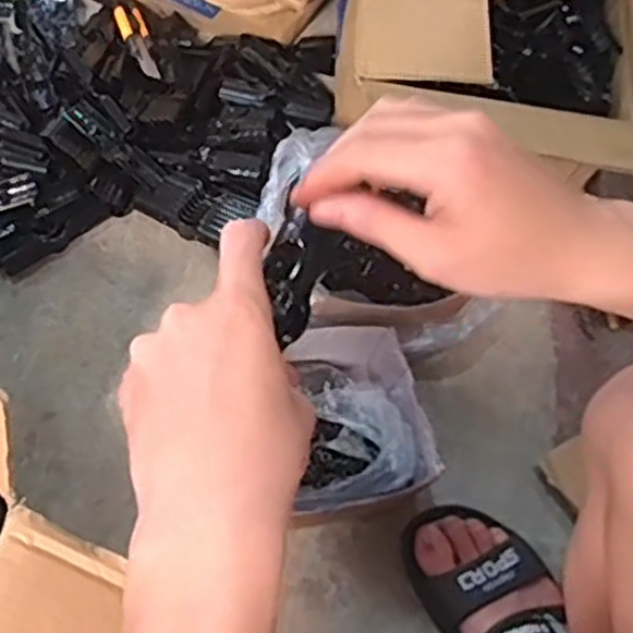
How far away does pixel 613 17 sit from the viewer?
3.018ft

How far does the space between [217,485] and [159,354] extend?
6.2 cm

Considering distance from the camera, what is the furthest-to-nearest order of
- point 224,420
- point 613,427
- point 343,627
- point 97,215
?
point 97,215, point 343,627, point 613,427, point 224,420

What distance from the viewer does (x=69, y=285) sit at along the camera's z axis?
86.1cm

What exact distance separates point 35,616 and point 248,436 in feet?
1.295

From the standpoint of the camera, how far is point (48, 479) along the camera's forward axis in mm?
773

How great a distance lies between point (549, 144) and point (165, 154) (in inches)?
15.33

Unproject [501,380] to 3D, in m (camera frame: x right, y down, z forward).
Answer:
(0.177, 0.059, 0.884)

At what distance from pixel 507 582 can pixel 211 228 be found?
0.423m

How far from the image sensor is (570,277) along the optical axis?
1.340 feet

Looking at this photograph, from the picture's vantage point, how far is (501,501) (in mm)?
844

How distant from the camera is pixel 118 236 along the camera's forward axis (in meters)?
0.885

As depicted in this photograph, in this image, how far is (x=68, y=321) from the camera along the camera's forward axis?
0.847 m

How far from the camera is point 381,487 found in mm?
764

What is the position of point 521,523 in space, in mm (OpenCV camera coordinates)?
(180, 184, 838)

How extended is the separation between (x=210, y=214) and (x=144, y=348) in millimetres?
537

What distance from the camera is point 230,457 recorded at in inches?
12.65

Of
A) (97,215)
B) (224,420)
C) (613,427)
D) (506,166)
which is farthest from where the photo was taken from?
(97,215)

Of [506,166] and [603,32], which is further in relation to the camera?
[603,32]

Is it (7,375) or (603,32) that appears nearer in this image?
(7,375)

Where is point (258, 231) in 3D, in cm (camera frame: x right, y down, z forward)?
(-2.8, -4.0, 38.2)

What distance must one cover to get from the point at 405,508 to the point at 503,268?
469mm

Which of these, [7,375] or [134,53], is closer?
[7,375]
